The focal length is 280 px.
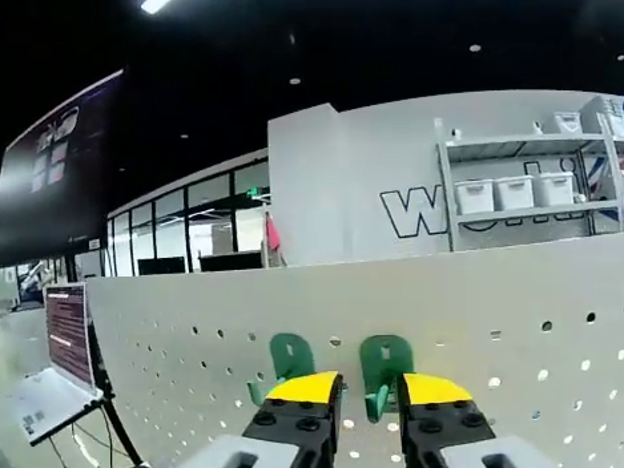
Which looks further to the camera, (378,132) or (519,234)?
(378,132)

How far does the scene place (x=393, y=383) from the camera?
0.116 metres

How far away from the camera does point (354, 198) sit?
2679 millimetres

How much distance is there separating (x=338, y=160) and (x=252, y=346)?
8.734 feet

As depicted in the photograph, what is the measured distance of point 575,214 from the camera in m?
1.743

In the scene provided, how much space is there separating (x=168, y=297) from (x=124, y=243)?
617.6 cm

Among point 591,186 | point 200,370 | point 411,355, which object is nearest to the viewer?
point 411,355

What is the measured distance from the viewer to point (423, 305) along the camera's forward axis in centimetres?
11.2

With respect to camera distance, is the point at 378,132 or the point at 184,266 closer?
the point at 378,132

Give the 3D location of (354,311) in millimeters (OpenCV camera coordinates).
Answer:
(19, 36, 125)

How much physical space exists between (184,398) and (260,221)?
368.9 centimetres

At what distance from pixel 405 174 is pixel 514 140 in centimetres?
107.8

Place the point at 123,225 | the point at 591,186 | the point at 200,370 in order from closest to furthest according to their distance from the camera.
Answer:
1. the point at 200,370
2. the point at 591,186
3. the point at 123,225

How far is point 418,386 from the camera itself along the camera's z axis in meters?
0.090

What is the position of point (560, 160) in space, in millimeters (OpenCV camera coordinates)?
(2318, -753, 1835)

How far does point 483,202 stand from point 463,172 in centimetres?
65.0

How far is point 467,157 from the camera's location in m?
2.046

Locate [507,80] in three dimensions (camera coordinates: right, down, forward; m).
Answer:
(1.838, -1.576, 1.977)

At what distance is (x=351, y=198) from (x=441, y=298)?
2.626 meters

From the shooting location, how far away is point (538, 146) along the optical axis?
5.622 ft

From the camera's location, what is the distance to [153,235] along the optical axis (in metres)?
4.643

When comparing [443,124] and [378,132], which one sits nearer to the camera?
[443,124]

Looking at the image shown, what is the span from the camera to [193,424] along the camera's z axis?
0.610ft
